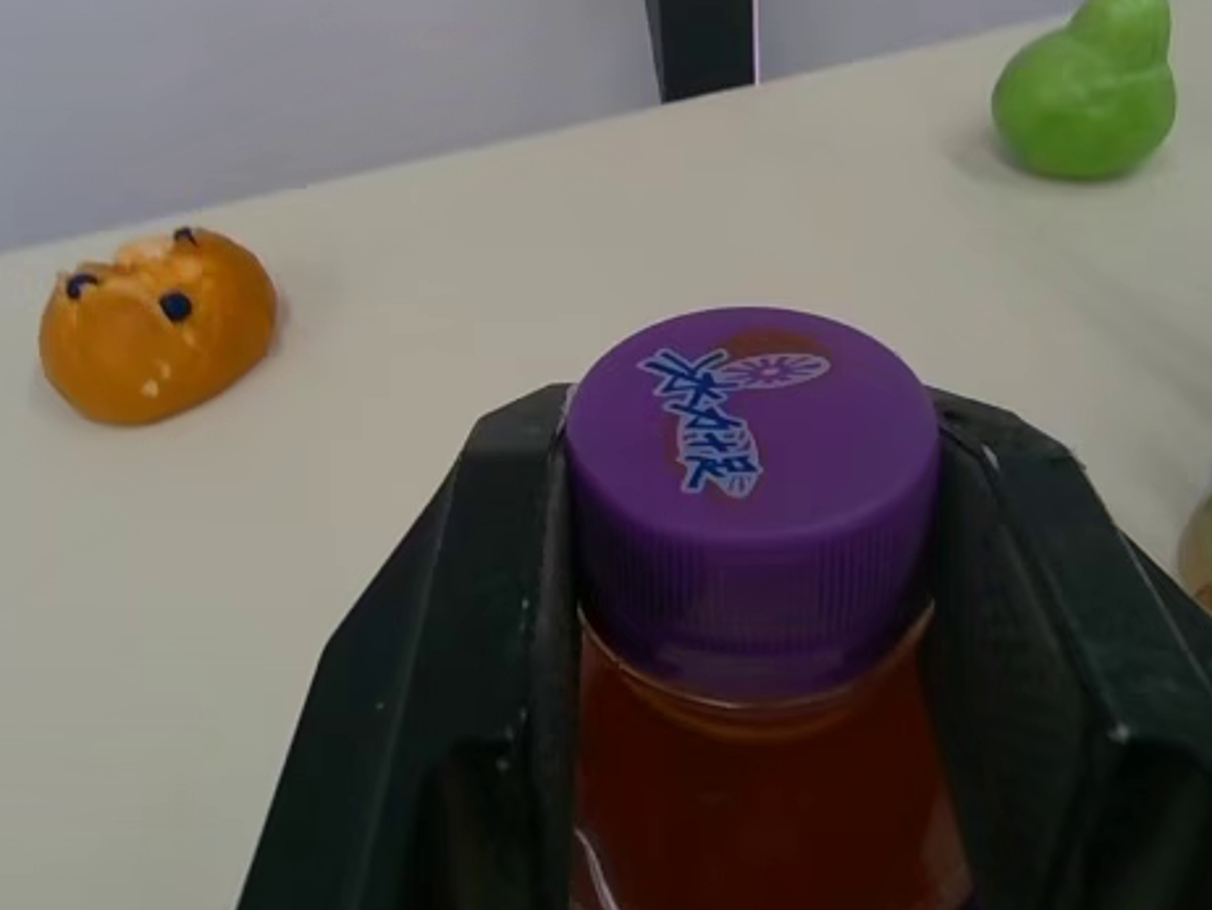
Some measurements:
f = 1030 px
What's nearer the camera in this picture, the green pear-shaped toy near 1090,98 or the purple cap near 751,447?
Between the green pear-shaped toy near 1090,98 and the purple cap near 751,447, the lens is nearest to the purple cap.

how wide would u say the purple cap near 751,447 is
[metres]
Measured across, the purple cap near 751,447 comes to 0.027 metres.

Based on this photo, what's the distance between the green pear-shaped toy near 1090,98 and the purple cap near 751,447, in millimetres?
The Euclidean distance from the green pear-shaped toy near 1090,98 to the purple cap near 751,447 measures 412 millimetres.

